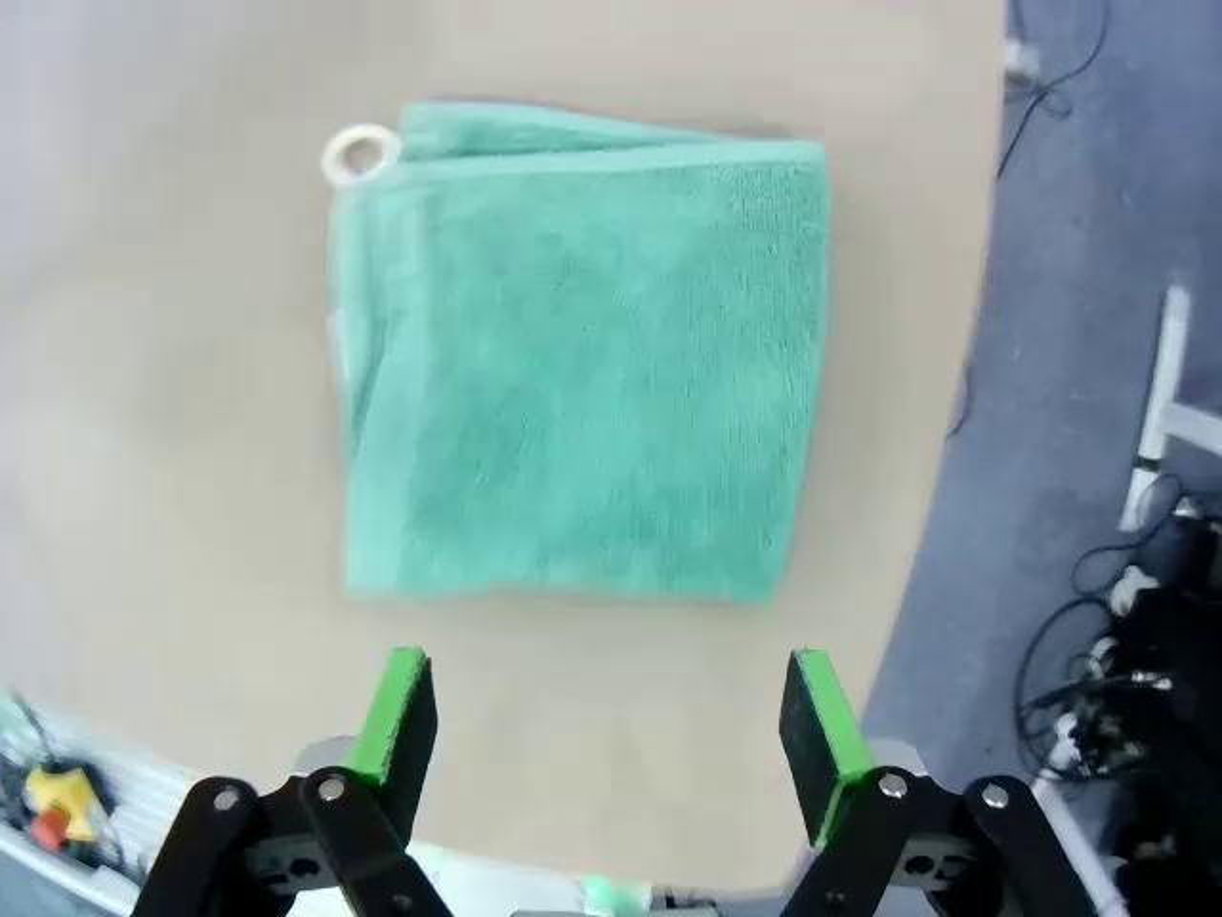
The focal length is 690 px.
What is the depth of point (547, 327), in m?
0.248
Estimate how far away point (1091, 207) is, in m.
1.000
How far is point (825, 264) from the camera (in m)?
0.252
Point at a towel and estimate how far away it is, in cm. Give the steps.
Position in the image: (583, 354)
Opposite edges: (569, 590), (577, 114)
Apparent size = √((577 − 569)² + (590 − 114)²) = 476 px
Actual size ≈ 18.4 cm
Depth = focal length × actual size / apparent size = 690 × 18.4 / 476 = 26.7 cm
